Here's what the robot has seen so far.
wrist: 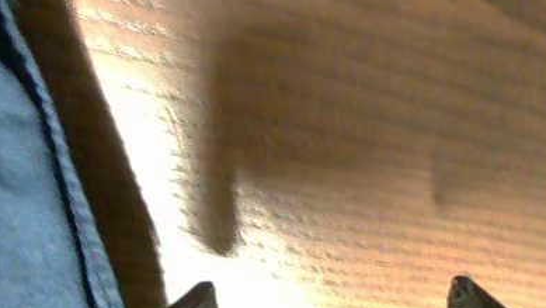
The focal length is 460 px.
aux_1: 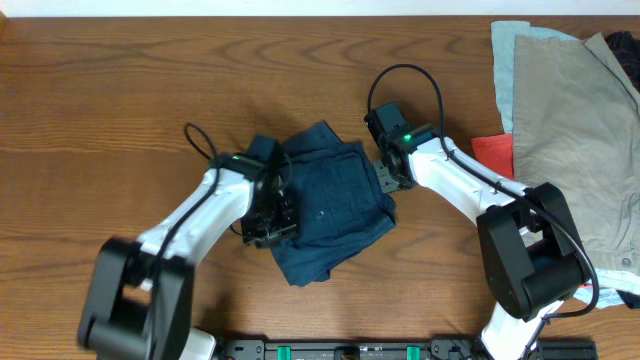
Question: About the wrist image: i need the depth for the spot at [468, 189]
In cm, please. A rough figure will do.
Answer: ~11 cm

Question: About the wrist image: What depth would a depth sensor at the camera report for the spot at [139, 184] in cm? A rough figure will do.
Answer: ~11 cm

